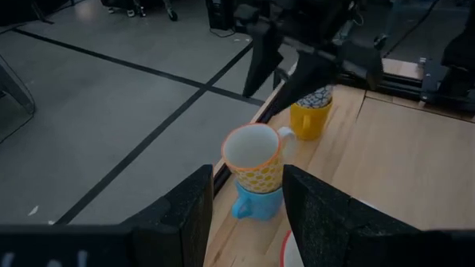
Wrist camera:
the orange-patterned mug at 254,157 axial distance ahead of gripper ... 23.2 cm
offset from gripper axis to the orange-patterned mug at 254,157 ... Right by 2.5 cm; down by 9.9 cm
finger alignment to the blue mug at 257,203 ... Right by 3.4 cm; down by 19.4 cm
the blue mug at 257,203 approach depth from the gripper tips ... 25.9 cm
